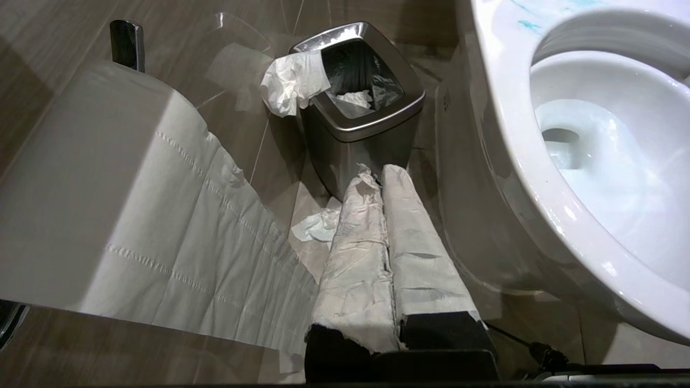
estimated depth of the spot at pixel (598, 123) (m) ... 0.562
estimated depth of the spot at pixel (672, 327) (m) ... 0.285
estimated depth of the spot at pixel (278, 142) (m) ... 0.637
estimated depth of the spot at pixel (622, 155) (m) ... 0.534
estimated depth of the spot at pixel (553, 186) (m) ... 0.350
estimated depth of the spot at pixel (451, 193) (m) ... 0.744
